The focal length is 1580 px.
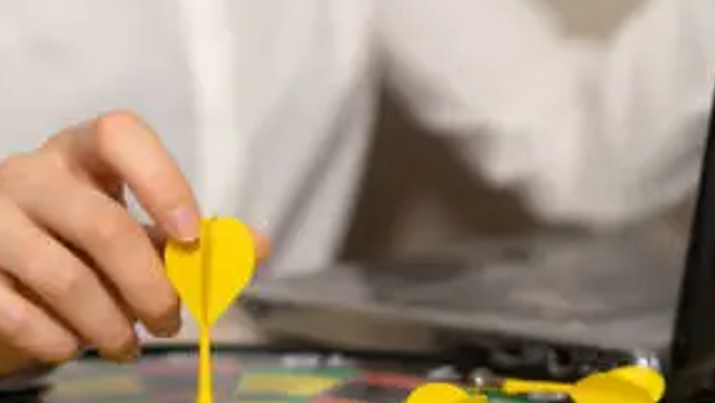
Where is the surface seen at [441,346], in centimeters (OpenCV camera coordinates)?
(5, 8, 89)

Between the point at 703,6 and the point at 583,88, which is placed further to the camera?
the point at 583,88

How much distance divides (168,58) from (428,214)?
0.37 m

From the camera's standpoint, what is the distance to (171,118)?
4.11 ft

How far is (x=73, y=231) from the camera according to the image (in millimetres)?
700

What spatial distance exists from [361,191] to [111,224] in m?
0.83

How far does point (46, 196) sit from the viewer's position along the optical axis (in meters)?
0.71

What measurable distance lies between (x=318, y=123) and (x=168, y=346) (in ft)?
1.73

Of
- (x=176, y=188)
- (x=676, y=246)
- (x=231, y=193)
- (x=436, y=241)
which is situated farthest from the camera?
(x=436, y=241)

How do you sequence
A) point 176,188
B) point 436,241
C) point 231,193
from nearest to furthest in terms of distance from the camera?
point 176,188, point 231,193, point 436,241

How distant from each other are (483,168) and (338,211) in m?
0.14

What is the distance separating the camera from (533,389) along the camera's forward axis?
0.73m

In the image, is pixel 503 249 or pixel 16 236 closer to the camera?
pixel 16 236

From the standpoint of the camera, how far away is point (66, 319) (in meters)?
0.71

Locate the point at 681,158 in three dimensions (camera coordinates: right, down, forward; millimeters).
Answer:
(242, -32, 1165)

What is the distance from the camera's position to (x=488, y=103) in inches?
54.9

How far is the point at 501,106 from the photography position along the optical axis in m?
1.39

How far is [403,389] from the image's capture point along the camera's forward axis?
754mm

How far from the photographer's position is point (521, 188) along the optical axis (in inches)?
54.8

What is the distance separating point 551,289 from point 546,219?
37 centimetres

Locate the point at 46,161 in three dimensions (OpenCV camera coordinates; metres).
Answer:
(-0.14, -0.02, 0.72)

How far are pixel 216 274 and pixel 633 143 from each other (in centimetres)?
64
